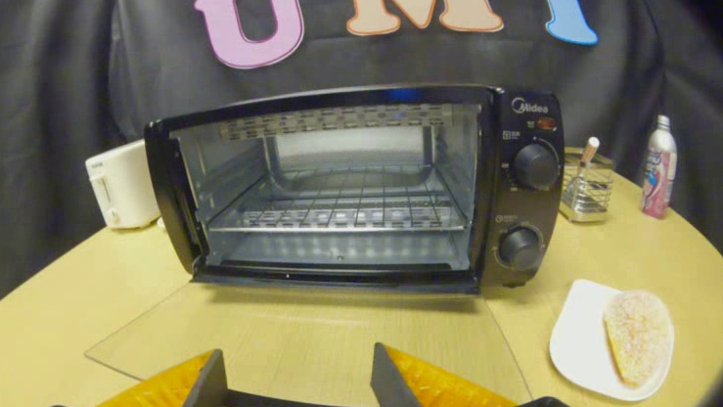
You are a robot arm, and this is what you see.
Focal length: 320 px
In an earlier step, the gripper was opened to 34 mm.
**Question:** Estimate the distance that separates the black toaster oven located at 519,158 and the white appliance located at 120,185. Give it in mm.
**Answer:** 569 mm

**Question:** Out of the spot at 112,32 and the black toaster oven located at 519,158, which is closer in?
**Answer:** the black toaster oven located at 519,158

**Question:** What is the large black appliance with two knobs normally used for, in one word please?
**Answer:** Toasting

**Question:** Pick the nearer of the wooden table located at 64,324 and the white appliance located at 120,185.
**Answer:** the wooden table

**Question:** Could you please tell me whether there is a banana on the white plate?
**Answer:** No, there is no banana on the white plate.

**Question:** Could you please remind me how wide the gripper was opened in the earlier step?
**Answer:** 34 mm

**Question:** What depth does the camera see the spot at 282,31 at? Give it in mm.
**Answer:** 619 mm

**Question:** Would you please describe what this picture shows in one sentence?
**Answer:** A black Midea toaster oven sits on a light wooden table in front of a dark cloth, with a white plate holding a slice of bread, a bottle and a white appliance nearby, and two gripper fingers at the bottom edge.

